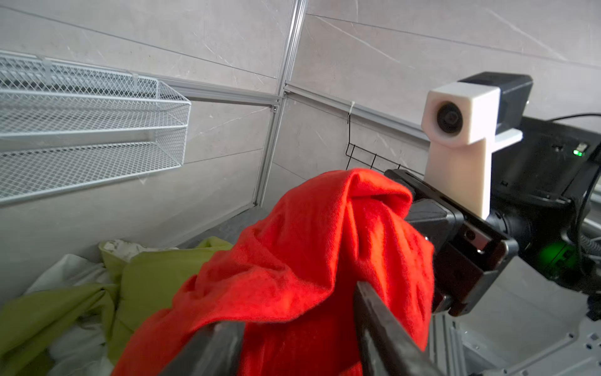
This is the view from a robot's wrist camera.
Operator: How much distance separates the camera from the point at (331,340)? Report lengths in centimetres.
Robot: About 8.8 centimetres from the camera.
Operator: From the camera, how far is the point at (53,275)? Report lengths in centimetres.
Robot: Estimated at 40.4 centimetres.
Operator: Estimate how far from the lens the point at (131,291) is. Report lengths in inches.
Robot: Depth: 13.9 inches.
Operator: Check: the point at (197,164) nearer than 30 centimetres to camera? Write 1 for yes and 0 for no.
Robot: 0
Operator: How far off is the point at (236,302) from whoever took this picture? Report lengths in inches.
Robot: About 3.0 inches.
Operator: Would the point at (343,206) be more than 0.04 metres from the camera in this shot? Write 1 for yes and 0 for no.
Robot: 1
